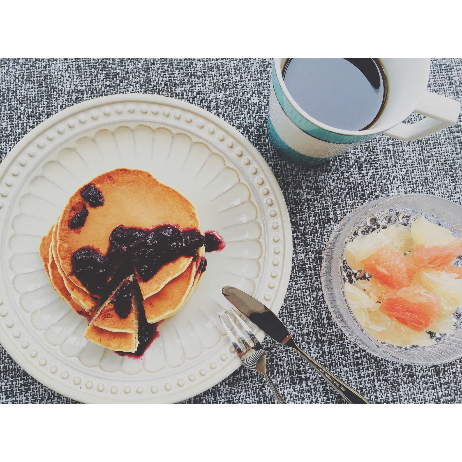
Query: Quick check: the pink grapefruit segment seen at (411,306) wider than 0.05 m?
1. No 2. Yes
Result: 1
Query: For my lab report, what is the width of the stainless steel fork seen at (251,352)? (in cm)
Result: 1.9 cm
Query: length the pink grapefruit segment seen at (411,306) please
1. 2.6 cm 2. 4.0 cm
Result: 2
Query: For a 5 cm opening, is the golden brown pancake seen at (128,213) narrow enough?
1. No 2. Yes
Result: 1
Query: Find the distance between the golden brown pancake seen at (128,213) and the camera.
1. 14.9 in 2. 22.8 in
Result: 1
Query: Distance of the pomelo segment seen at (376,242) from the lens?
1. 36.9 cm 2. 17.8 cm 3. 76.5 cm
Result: 1
